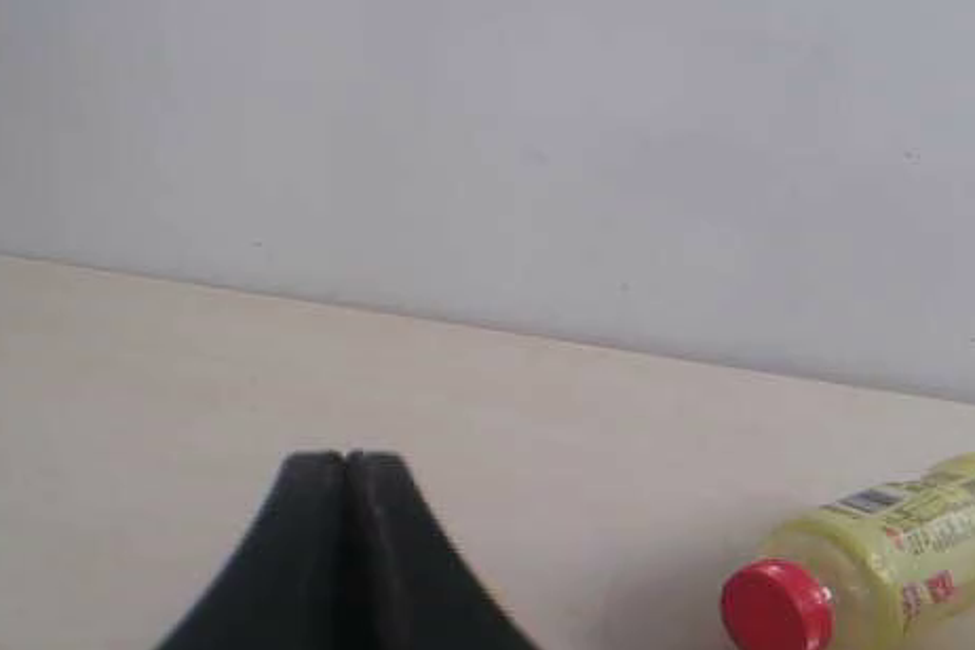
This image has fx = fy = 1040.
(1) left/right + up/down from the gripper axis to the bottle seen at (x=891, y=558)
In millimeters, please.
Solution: Shift 227 mm right and 200 mm down.
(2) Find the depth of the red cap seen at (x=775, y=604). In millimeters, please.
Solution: Roughly 423 mm.
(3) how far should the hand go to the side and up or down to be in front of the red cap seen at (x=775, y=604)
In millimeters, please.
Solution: About 173 mm right and 209 mm down.
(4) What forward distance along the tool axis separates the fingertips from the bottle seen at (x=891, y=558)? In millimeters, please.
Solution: About 264 mm.
